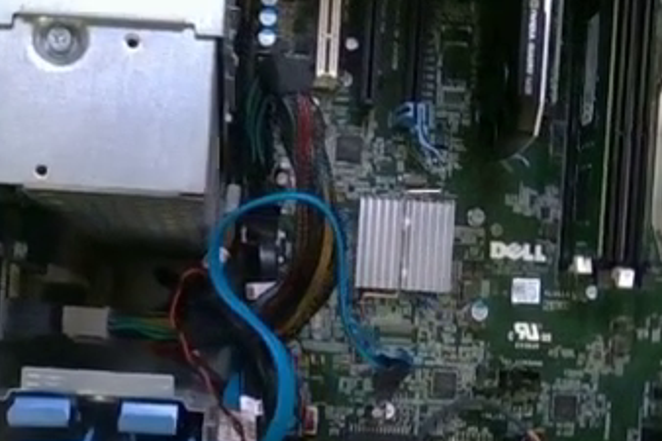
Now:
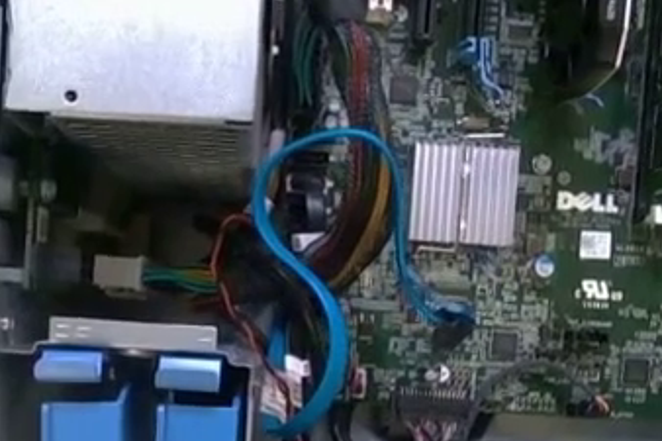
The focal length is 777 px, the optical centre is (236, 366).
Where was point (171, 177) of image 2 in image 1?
[133, 232]
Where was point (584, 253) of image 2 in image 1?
[516, 298]
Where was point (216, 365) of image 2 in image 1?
[173, 410]
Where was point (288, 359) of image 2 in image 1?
[243, 399]
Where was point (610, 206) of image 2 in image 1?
[538, 255]
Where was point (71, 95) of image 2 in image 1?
[42, 169]
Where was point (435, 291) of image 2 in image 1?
[379, 334]
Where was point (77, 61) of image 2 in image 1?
[47, 140]
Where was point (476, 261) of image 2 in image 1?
[418, 306]
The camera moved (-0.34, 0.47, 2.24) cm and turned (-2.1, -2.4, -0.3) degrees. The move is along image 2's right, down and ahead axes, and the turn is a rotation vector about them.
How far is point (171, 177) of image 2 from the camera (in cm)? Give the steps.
In image 1: (133, 232)
Lens distortion: small
Without the rotation = (133, 232) rotated by (2.1, 2.4, 0.3) degrees = (166, 203)
Disparity in y = 203 - 177 = 26 px
Pixels from centre = 203 - 366 = -163 px
Depth = (focal length * move down - pixels from centre * move ahead) / disparity = (777 * 0.47 - (-163) * 2.24) / 26 = (365.19 - (-365.12)) / 26 = 730.31 / 26 = 28.1 cm
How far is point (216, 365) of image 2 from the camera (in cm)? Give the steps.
In image 1: (173, 410)
Lens distortion: small
Without the rotation = (173, 410) rotated by (2.1, 2.4, 0.3) degrees = (206, 381)
Disparity in y = 381 - 365 = 16 px
Pixels from centre = 381 - 366 = 15 px
Depth = (focal length * move down - pixels from centre * move ahead) / disparity = (777 * 0.47 - 15 * 2.24) / 16 = (365.19 - 33.6) / 16 = 331.59 / 16 = 20.7 cm
